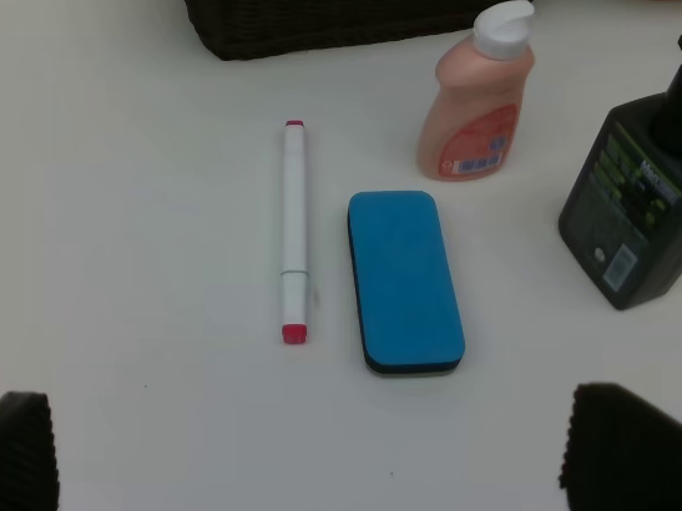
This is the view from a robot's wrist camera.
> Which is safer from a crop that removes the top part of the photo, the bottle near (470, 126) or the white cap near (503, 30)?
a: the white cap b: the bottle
b
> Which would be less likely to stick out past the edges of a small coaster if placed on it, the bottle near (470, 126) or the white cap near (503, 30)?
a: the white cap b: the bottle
a
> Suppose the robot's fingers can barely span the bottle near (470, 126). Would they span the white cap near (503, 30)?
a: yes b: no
a
